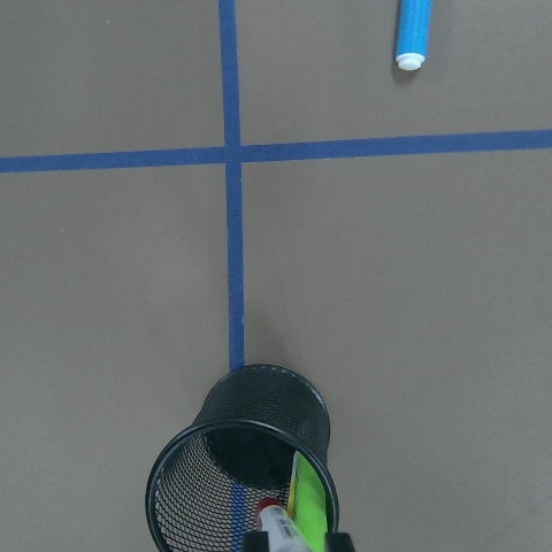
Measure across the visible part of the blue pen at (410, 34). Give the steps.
True size ≈ 1.5 cm
Opposite edges: (398, 33), (427, 36)
Size in pixels = √((427 − 398)² + (36 − 33)²) = 29 px
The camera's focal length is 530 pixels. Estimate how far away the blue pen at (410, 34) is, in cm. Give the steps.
Distance = focal length × true size / size in pixels = 530 × 1.5 / 29 = 27.4 cm
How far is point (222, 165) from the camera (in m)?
0.329
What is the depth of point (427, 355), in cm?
31.6
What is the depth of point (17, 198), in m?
0.359
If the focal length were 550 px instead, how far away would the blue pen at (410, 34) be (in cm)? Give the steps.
Distance = focal length × true size / size in pixels = 550 × 1.5 / 29 = 28.4 cm
